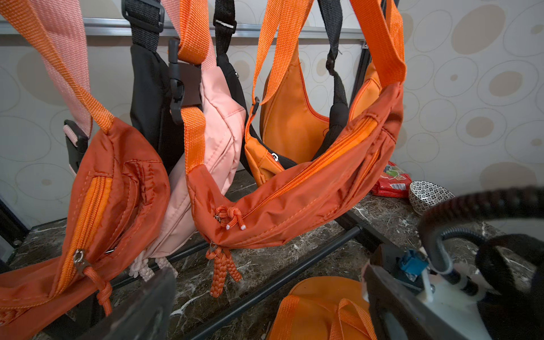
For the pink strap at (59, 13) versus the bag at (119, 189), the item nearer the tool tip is the bag.
